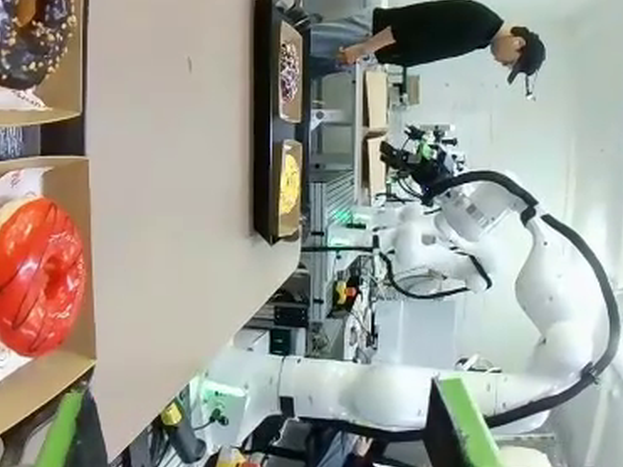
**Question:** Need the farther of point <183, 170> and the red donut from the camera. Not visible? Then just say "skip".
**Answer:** It's point <183, 170>.

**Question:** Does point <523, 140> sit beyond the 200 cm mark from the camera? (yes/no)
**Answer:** Yes

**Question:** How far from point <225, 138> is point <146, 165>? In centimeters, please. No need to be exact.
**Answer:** About 22 cm apart.

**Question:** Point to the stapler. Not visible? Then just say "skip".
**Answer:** skip

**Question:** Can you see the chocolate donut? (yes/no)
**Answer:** Yes

